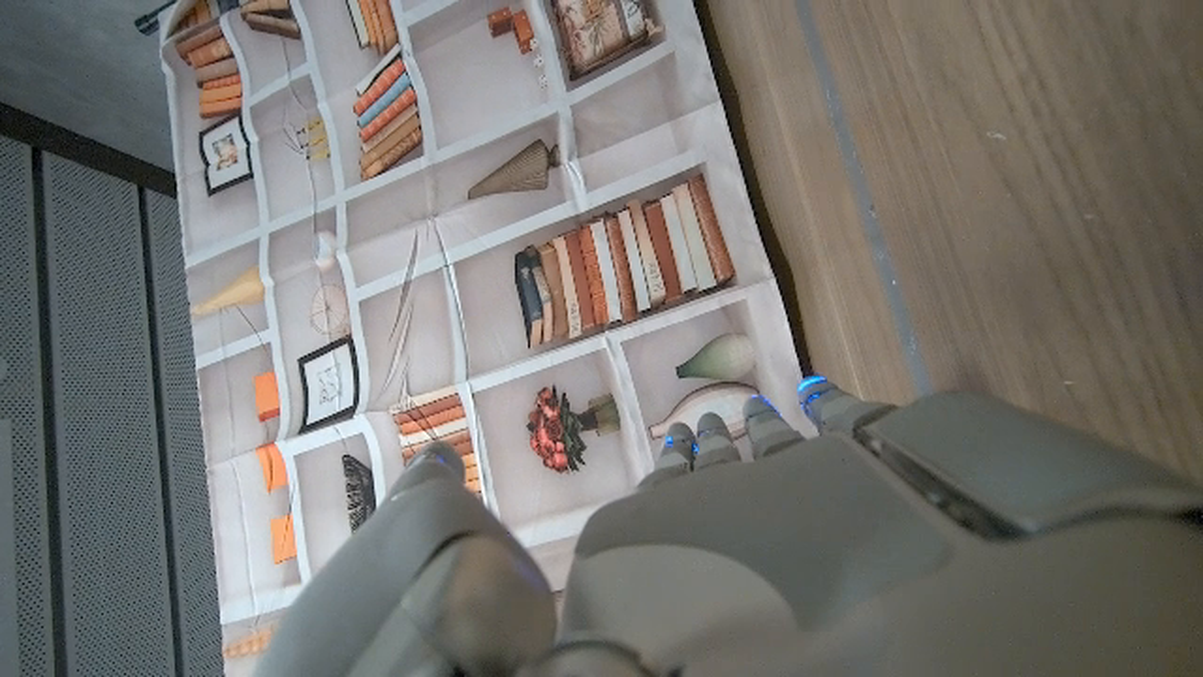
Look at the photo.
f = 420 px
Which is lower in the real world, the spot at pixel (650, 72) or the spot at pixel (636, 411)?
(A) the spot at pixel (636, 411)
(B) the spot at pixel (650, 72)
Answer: B
